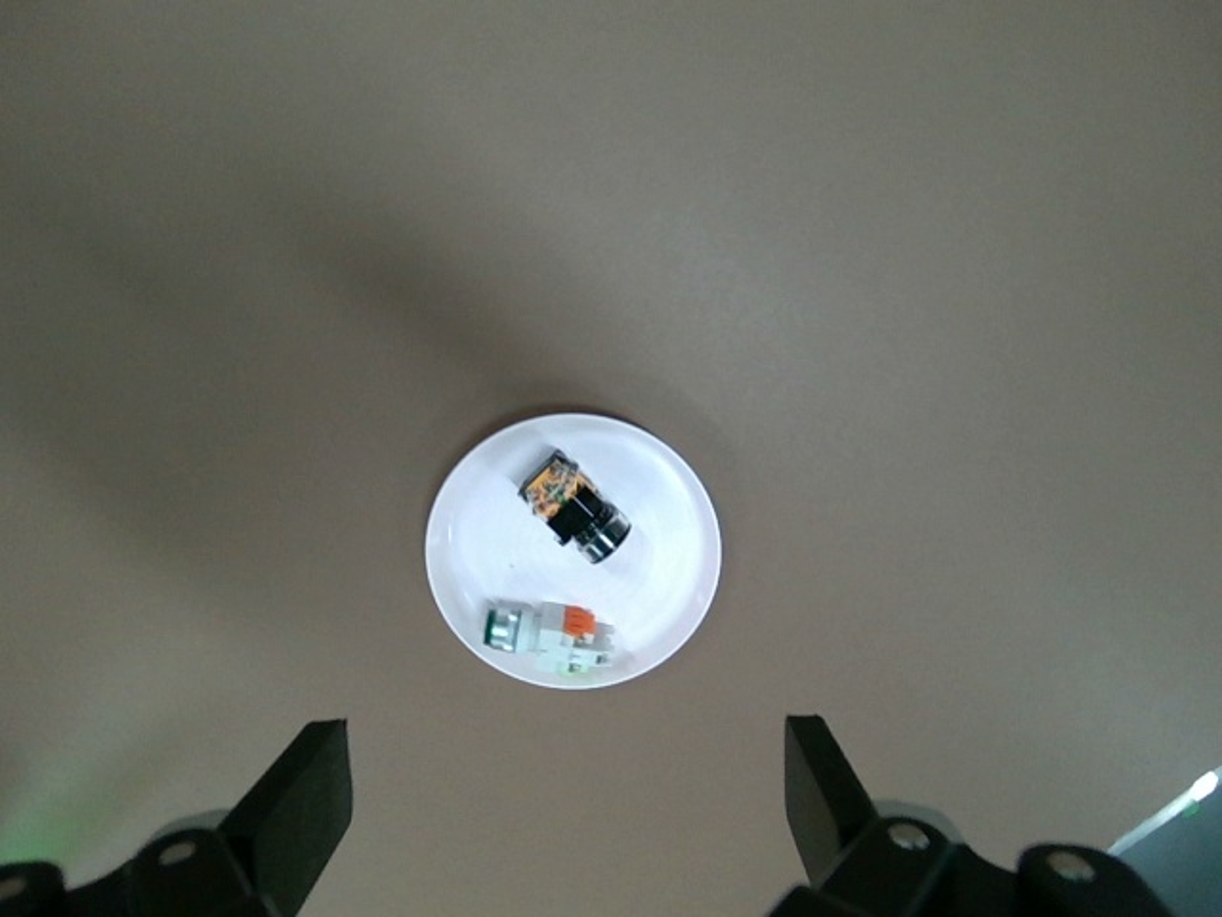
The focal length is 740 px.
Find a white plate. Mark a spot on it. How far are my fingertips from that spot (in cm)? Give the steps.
Where the fingertips would meet: pixel (566, 730), depth ≈ 16.4 cm
White plate: pixel (489, 553), depth ≈ 47.4 cm
Ahead = object depth - fingertip depth = 47.4 - 16.4 = 31.0 cm
Right of the fingertips ≈ -7.0 cm
Down from the fingertips ≈ -0.1 cm
Distance = sqrt(ahead^2 + right^2 + down^2) = sqrt(31.0^2 + (-7.0)^2 + (-0.1)^2) = 31.8 cm
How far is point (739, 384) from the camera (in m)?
0.453
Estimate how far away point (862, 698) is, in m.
0.512
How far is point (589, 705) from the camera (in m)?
0.510
